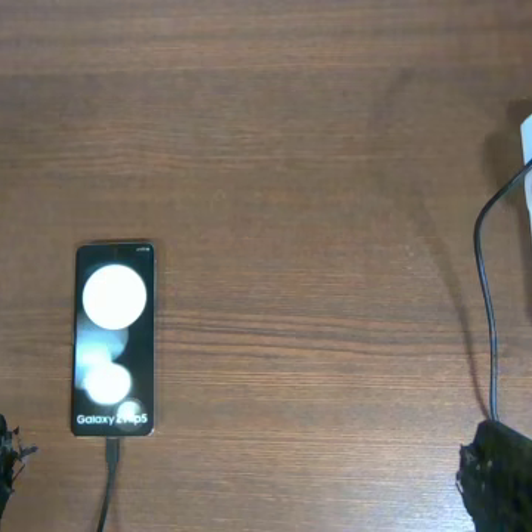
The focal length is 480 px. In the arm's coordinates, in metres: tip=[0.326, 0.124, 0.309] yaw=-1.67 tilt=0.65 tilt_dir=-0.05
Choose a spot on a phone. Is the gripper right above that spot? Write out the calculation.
Phone: pixel (116, 280)
Spot straight below the gripper: (259, 388)
Offset right in the picture ≈ -0.127 m
Offset up in the picture ≈ 0.093 m
Picture right, in the arm's axes = (cos(yaw), sin(yaw)) = (cos(-1.67), sin(-1.67)) = (-0.099, -0.995)
Picture up, in the arm's axes = (-sin(yaw), cos(yaw)) = (0.995, -0.099)
Move = offset right · picture right + offset up · picture up = -0.127 · (-0.099, -0.995) + 0.093 · (0.995, -0.099) = (0.105, 0.117) m
Target = tip + move = (0.326, 0.124) + (0.105, 0.117) = (0.431, 0.241) m
Distance to move = √(0.105² + 0.117²) = 0.157 m
Lined up (within 0.02 m)? 0.157 ≥ 0.02, so no
